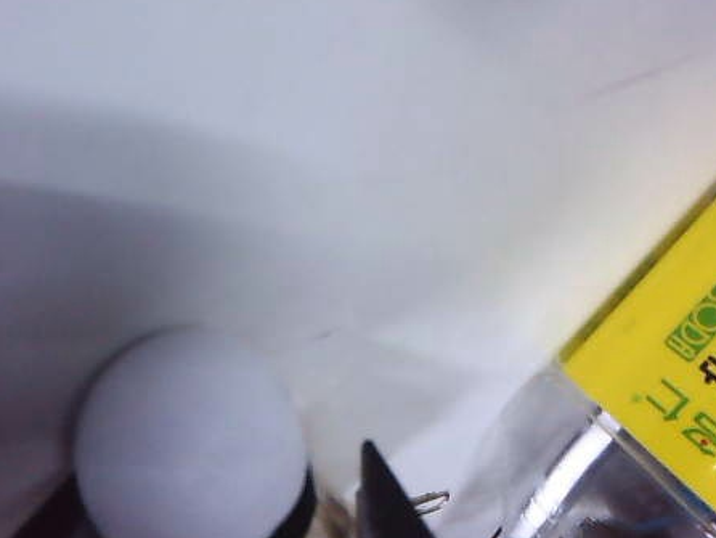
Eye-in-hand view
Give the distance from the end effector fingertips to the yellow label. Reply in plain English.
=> roughly 4.5 in
